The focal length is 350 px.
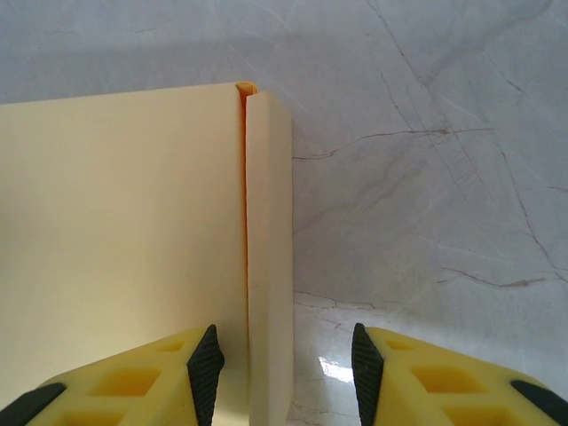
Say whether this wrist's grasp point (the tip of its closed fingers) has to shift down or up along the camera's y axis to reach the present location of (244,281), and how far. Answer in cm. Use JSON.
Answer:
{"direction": "up", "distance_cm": 1.8}

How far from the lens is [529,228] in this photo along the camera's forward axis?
107 millimetres

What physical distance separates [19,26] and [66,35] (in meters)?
0.025

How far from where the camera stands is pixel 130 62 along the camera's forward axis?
13.6 centimetres

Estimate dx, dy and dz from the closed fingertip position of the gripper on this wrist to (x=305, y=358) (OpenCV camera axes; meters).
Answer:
(0.008, 0.018, 0.036)

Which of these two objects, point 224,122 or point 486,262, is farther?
point 486,262

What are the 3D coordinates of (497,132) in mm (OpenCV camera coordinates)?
(67, -25, 107)

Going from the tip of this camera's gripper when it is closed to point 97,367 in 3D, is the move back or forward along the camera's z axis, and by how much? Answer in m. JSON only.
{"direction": "back", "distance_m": 0.024}

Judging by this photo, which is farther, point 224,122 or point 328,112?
point 328,112

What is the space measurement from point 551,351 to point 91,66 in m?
0.195

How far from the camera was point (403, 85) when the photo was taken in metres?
0.113

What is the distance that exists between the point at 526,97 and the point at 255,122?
84 mm

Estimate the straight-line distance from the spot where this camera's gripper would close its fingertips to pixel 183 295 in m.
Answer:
0.031

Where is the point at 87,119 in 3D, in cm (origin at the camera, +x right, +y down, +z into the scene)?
(-5.4, -2.7, 9.7)

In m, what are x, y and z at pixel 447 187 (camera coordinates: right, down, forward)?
(0.054, -0.009, 0.112)

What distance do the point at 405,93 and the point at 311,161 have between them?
37mm

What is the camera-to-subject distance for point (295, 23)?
0.391ft

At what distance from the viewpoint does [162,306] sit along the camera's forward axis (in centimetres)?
9.6

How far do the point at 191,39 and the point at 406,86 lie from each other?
0.080 metres

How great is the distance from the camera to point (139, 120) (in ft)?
0.306

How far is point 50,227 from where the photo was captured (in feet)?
0.339

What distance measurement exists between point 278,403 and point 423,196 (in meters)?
0.078

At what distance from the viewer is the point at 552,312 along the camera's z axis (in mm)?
108

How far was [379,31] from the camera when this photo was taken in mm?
113
